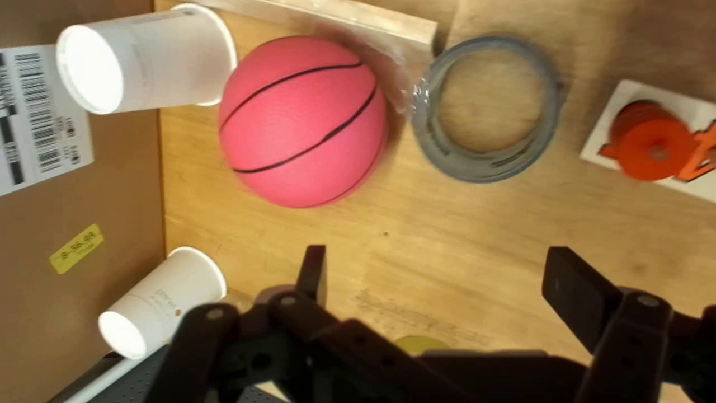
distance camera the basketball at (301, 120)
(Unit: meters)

Maybe 0.248 meters.

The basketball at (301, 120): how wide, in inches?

It's about 4.4 inches across.

